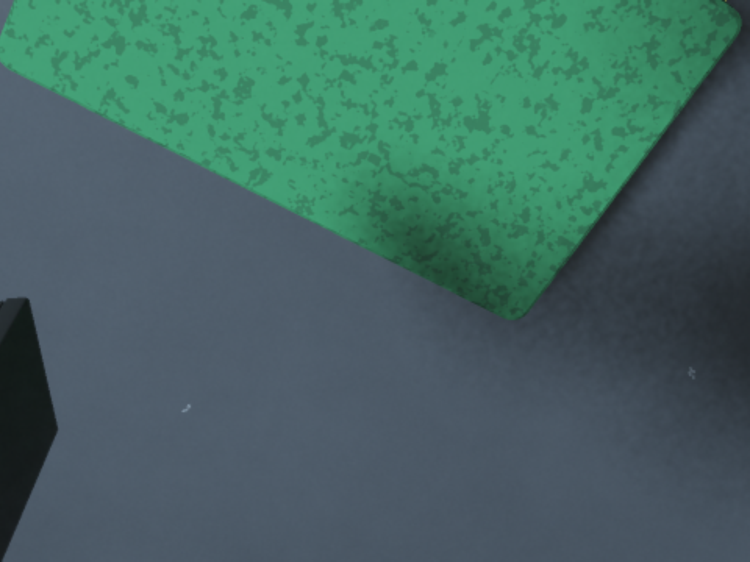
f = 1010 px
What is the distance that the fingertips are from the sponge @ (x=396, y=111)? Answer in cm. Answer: 9.2 centimeters
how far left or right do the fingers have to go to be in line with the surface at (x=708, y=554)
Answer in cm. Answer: 8.3 centimeters right
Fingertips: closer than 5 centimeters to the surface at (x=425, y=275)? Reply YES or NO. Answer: NO
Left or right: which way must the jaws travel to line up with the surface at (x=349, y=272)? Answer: Left
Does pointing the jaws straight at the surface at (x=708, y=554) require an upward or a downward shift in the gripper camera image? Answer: Down
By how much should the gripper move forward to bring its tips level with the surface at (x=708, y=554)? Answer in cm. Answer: 12.1 centimeters
